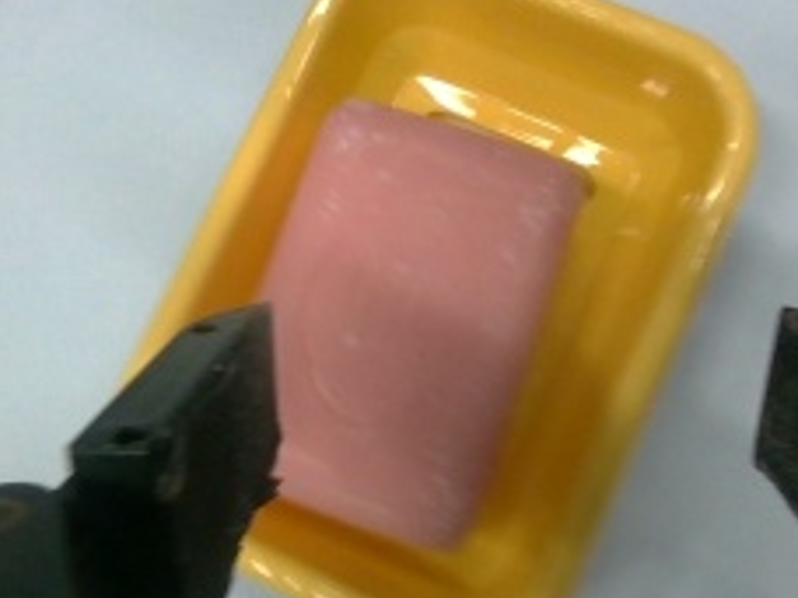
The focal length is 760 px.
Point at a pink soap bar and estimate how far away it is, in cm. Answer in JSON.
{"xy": [421, 246], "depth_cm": 13.9}
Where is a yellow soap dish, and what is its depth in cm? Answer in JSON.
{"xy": [453, 36], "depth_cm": 16.7}
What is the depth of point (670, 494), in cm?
17.2
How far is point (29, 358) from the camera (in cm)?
18.5
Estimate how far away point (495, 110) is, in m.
0.173
